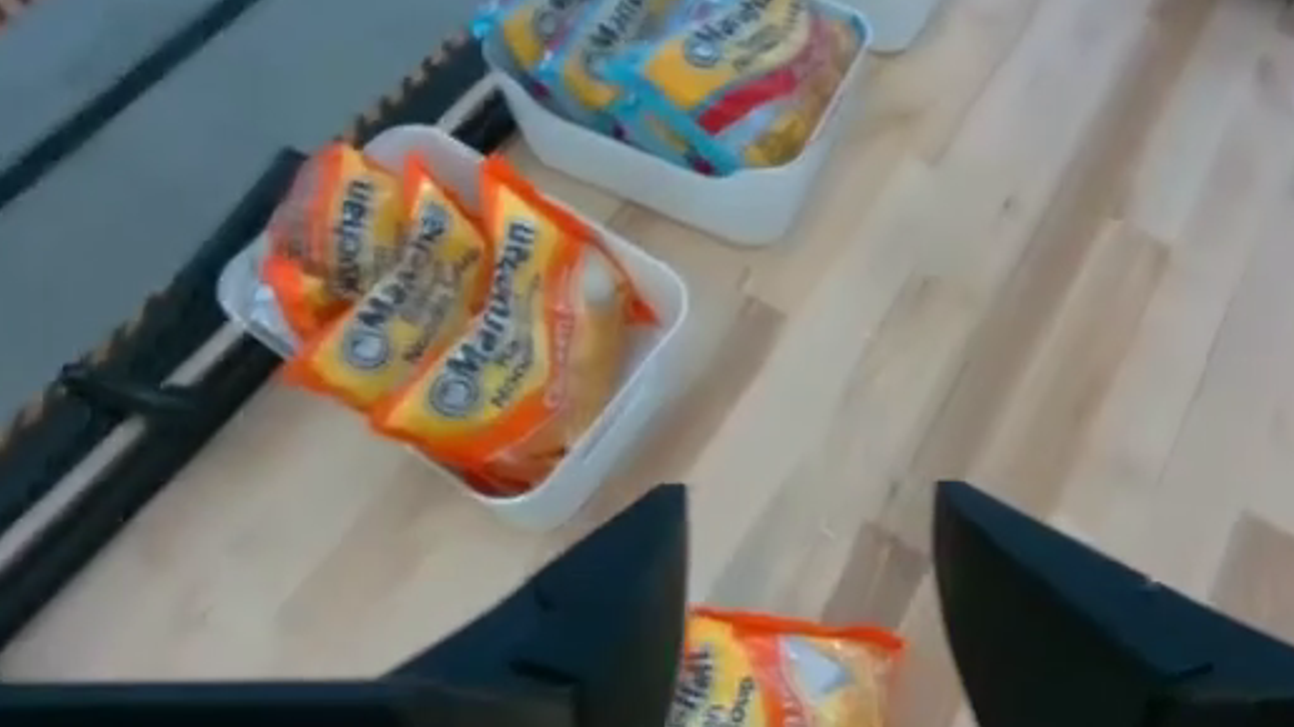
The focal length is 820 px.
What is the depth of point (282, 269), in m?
0.38
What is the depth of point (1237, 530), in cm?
43.0
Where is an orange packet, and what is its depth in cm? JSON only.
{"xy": [505, 397], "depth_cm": 35.5}
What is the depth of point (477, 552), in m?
0.41
